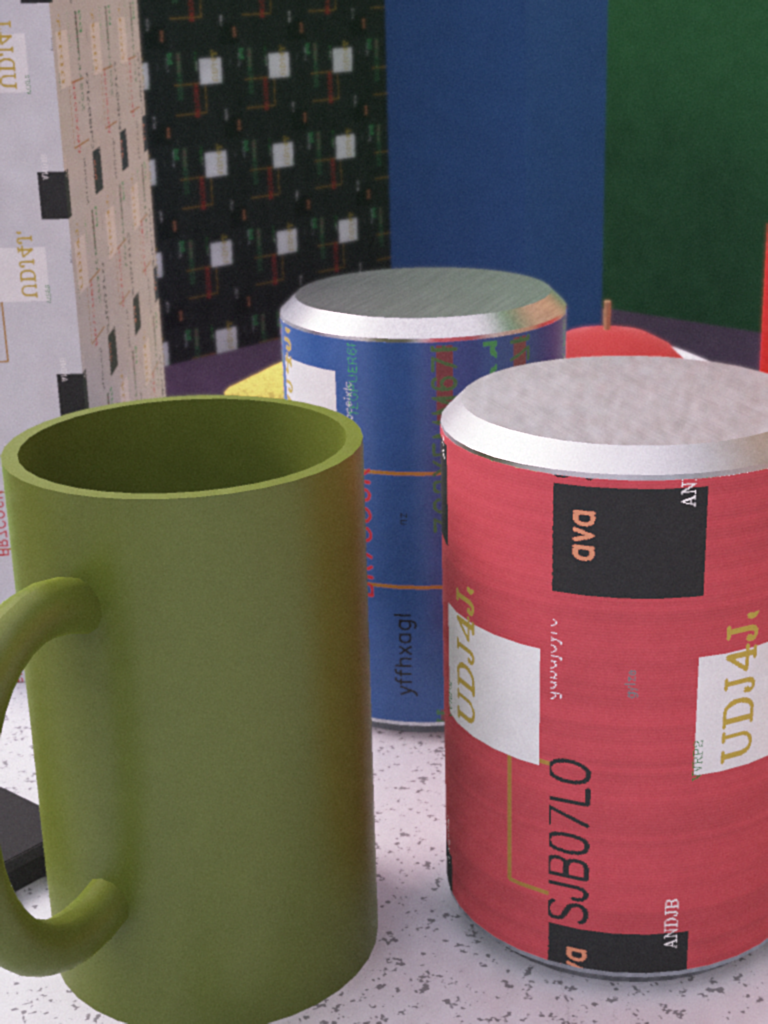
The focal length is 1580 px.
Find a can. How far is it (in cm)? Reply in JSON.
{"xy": [608, 662], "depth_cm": 28.3}
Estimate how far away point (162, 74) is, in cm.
321.1
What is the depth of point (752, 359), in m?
3.304
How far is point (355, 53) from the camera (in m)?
3.574
